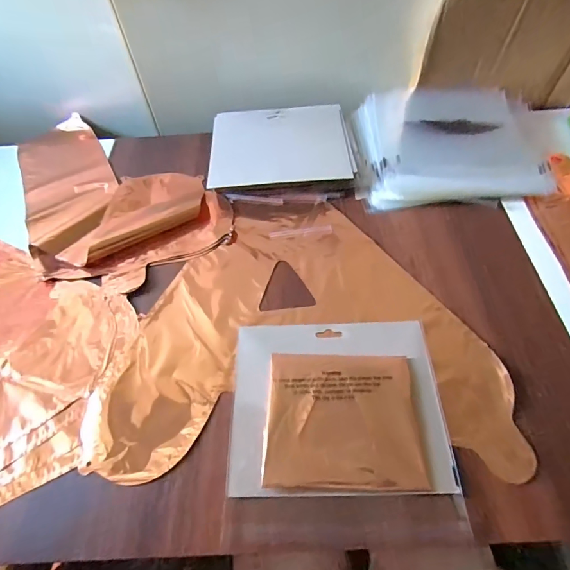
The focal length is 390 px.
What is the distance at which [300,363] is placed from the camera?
390 mm

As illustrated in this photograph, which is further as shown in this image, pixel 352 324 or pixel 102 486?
pixel 352 324

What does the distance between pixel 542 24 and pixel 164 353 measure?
2.085ft

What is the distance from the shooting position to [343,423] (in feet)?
1.155

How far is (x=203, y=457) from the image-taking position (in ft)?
1.153

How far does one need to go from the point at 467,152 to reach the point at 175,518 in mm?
550

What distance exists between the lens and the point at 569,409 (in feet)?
1.185

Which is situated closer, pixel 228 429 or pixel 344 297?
pixel 228 429

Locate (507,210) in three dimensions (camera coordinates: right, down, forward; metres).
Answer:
(0.290, -0.097, 0.508)

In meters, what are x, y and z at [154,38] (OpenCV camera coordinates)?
(-0.194, -0.366, 0.579)

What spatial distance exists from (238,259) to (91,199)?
0.248m

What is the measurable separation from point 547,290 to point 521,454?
0.193 m

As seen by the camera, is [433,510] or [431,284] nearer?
[433,510]

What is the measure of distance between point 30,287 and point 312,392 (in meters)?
0.365

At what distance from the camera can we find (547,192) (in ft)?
1.647

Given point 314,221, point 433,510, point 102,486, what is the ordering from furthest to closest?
point 314,221 → point 102,486 → point 433,510

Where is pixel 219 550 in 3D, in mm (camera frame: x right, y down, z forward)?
(-52, 211, 310)

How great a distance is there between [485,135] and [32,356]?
0.632 meters

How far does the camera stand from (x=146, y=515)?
1.072 ft

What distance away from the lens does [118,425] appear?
372 mm

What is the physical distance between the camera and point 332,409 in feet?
1.182

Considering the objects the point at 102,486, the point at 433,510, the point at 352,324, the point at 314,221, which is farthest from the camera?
the point at 314,221

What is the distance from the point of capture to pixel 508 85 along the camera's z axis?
0.593 meters
